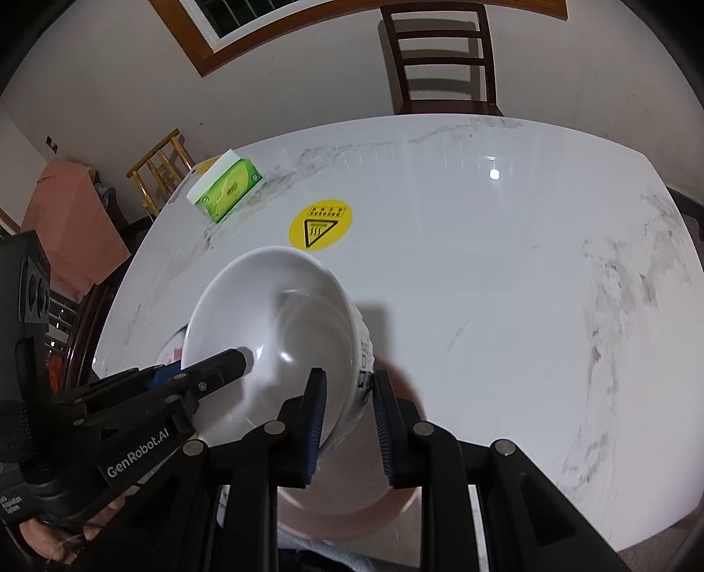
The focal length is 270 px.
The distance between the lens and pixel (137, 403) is 3.2 inches.
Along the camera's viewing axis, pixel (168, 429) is 2.8 inches out.
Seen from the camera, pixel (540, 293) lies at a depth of 9.3 inches.
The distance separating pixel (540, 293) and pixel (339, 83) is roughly 43.0 inches.
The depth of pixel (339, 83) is 32.7 inches.
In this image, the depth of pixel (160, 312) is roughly 16.6 inches.
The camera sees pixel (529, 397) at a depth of 7.8 inches.
